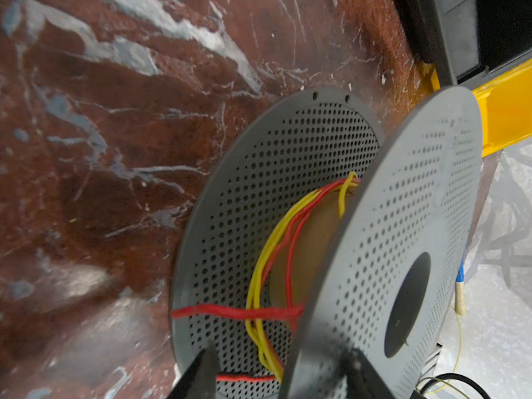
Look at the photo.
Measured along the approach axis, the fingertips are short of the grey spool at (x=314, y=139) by 9 cm.
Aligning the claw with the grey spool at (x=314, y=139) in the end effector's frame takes 2 cm to the right and 5 cm up.
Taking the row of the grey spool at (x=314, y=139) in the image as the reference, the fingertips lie below it.
